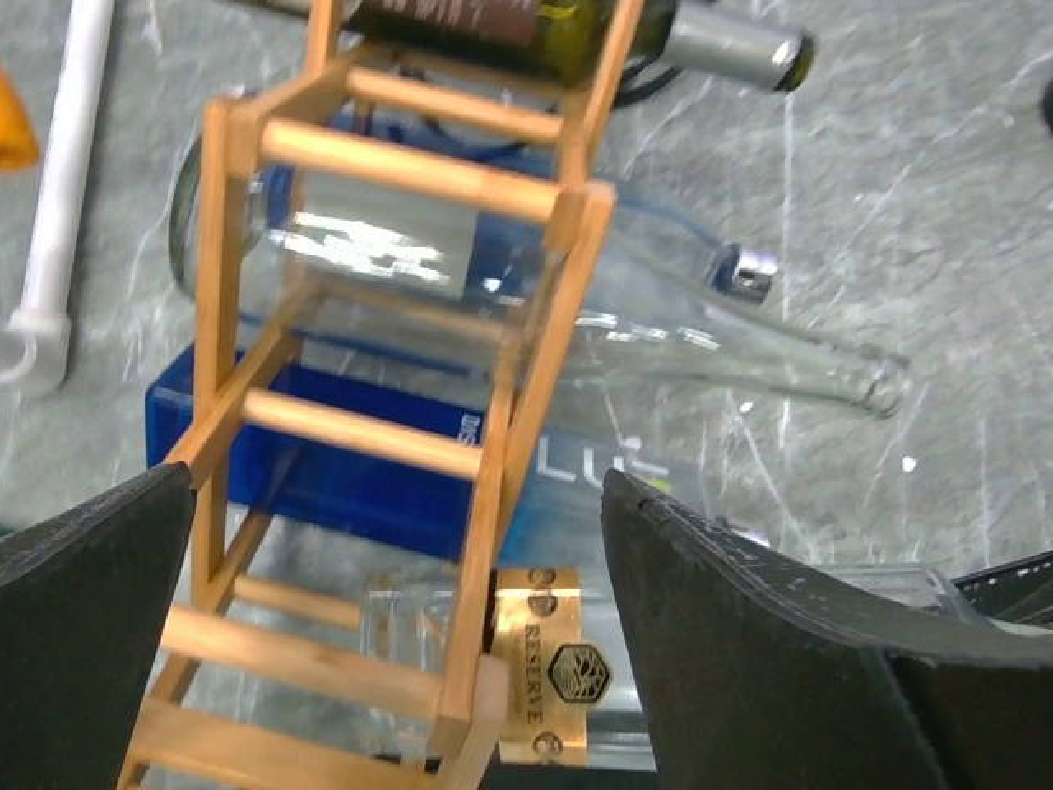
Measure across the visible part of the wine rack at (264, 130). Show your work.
Physical size ≈ 13.0 cm
Opposite edges: (194, 370), (545, 414)
Apparent size = sqrt((545 - 194)^2 + (414 - 370)^2) = 354 px
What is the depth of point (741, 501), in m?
0.435
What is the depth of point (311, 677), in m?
0.194
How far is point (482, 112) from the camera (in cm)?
30.4
